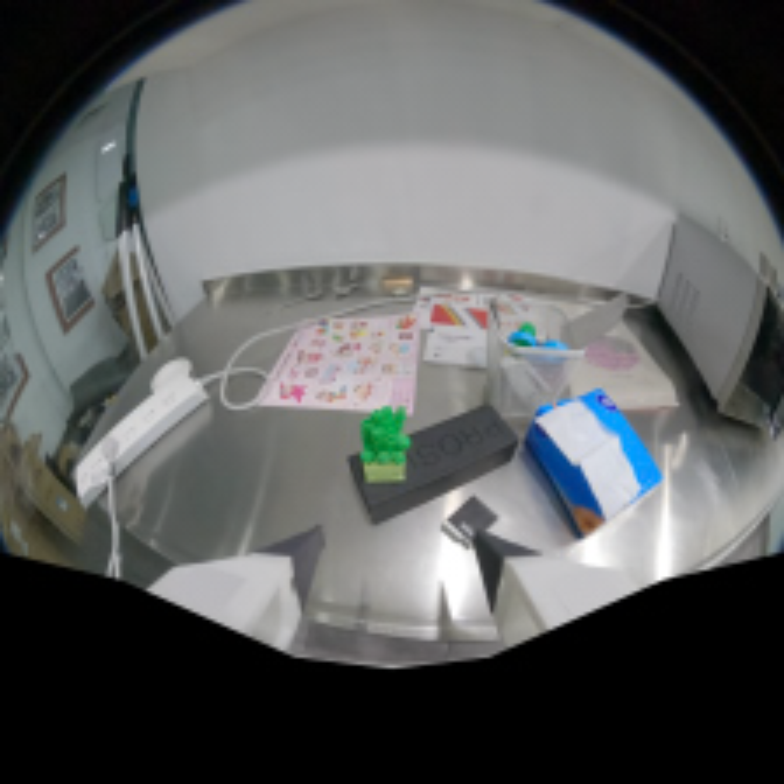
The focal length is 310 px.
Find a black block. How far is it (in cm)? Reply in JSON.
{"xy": [446, 456], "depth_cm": 27.0}
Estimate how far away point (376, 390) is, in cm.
38.6
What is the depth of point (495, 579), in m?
0.10
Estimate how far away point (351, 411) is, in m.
0.36
